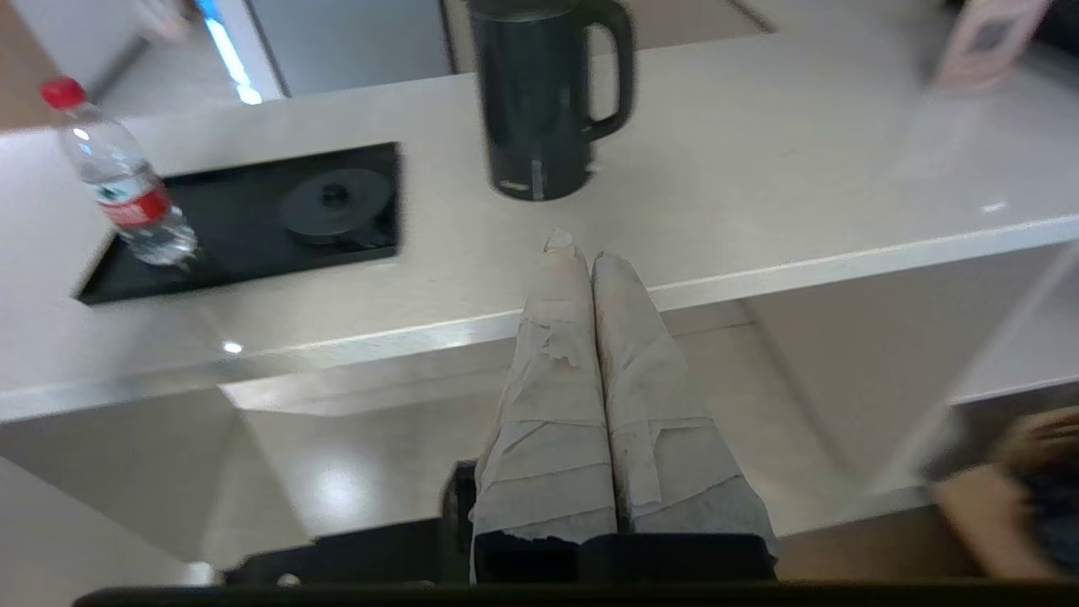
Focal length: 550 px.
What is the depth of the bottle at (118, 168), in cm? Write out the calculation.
Real size: about 6.0 cm
Edges: (90, 187), (143, 153)
Apparent size = sqrt((143 - 90)^2 + (187 - 153)^2) = 63 px
Depth = focal length * real size / apparent size = 550 * 6.0 / 63 = 52.4 cm
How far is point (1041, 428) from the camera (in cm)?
101.7
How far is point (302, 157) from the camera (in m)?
0.735
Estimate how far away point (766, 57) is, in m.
0.890
